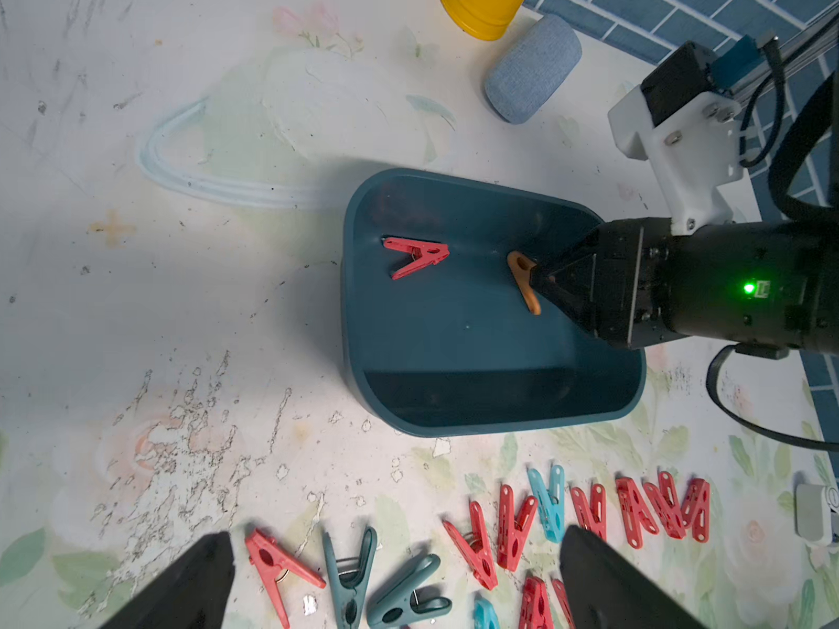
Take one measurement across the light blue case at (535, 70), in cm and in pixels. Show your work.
Real size ≈ 6.0 cm
Opposite edges: (511, 48), (555, 89)
Size in the image = sqrt((555 - 511)^2 + (89 - 48)^2) = 60 px
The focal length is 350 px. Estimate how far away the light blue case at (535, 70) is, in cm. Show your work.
Distance = focal length * real size / size in the image = 350 * 6.0 / 60 = 35.0 cm
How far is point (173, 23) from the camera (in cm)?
26.7
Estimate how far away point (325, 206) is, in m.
0.281
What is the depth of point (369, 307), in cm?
27.2
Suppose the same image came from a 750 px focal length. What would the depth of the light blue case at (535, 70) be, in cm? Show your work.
Distance = focal length * real size / size in the image = 750 * 6.0 / 60 = 75.0 cm
